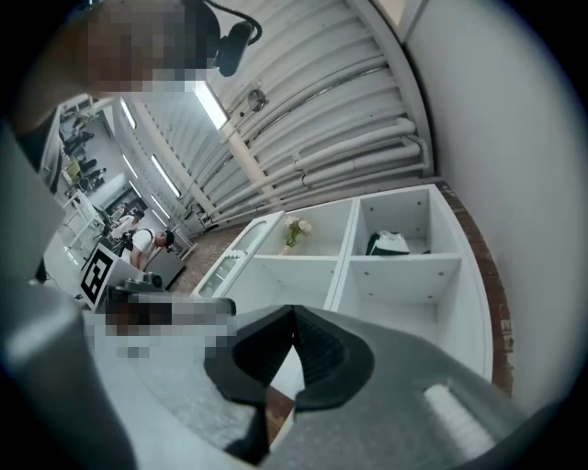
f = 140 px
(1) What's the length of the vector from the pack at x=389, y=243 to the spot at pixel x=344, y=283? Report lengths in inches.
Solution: 6in
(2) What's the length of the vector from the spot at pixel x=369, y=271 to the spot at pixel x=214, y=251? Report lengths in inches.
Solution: 90in
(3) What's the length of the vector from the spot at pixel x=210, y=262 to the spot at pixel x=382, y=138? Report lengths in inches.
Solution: 93in
